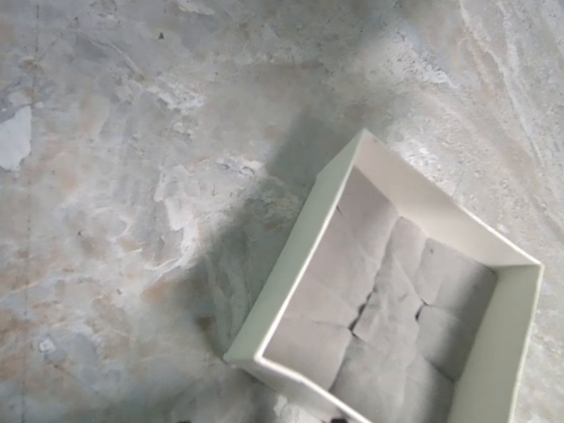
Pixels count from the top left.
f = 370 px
- How much depth separates point (172, 169) from point (258, 41) (mm)?
- Approximately 30 mm.
- what depth is point (300, 3) at
(Unit: mm)
- Approximately 170 mm.
- How much is the distance from point (448, 281) to point (257, 102) (mm)?
- Approximately 98 mm.
- Tell me the distance from the viewpoint to point (448, 281). (Unit: mm)
- Approximately 145 mm.
